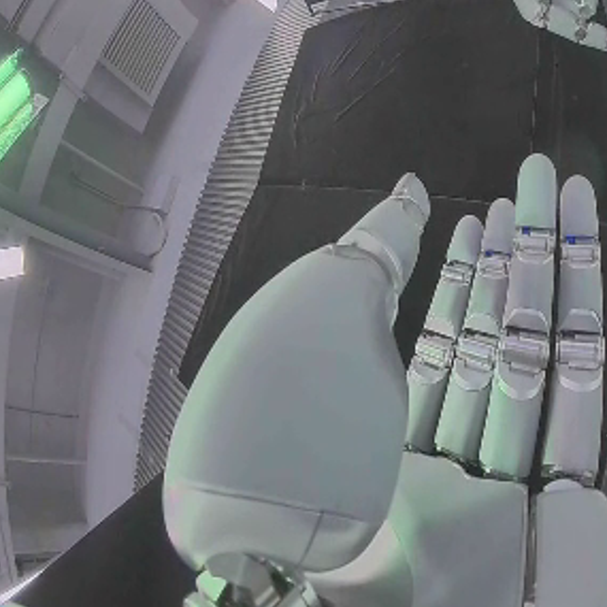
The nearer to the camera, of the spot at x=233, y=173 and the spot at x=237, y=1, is the spot at x=233, y=173.
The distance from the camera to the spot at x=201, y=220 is 1.35 m.
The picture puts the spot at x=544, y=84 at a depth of 0.52 m.
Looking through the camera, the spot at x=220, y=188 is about 1.31 m away.
